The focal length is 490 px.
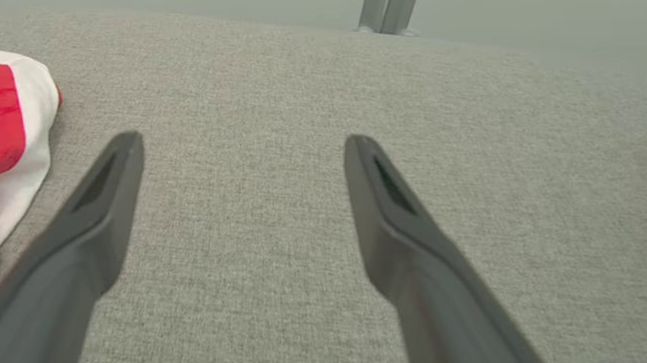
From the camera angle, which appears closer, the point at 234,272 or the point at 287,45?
the point at 234,272

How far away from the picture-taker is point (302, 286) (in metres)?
0.21

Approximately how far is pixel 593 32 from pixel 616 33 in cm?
3.7

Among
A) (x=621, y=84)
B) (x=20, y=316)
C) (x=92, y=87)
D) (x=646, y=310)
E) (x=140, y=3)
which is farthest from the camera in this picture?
(x=140, y=3)

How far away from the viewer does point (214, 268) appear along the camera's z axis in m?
0.20

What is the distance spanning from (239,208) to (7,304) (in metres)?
0.17

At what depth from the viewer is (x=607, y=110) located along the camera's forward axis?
366 millimetres

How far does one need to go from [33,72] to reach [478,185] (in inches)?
9.51

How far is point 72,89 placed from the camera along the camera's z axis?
0.909 ft

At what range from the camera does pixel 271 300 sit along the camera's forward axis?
0.20 m

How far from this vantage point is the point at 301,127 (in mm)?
284

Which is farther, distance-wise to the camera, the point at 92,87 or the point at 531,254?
the point at 92,87

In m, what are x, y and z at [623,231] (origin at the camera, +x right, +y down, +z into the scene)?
(0.143, 0.023, 0.268)

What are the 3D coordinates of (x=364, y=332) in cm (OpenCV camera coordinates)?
(1.5, 5.7, 20.0)

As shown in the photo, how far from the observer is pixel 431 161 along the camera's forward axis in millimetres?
283

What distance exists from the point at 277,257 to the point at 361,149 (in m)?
0.12

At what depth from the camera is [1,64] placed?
23.1cm

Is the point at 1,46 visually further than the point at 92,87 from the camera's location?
Yes

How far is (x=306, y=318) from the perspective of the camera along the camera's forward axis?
19.8 cm

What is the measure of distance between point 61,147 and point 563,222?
0.26 metres

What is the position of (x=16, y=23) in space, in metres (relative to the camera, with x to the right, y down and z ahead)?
(-0.247, -0.127, 0.346)

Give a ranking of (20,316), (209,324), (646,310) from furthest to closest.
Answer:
(646,310) → (209,324) → (20,316)
